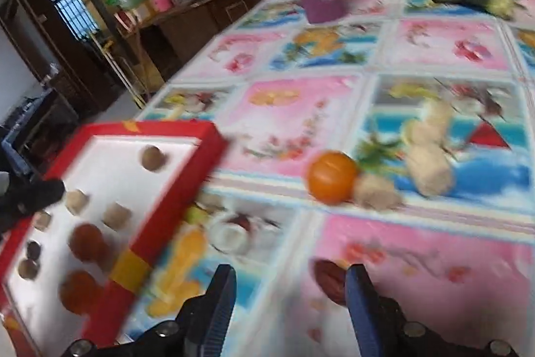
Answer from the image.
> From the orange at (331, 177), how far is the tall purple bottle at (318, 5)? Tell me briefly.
Around 32.0 cm, point to point.
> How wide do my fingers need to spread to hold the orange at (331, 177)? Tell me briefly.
About 2.8 cm across.
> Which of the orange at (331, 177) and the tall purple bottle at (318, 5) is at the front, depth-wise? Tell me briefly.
The closer one is the orange.
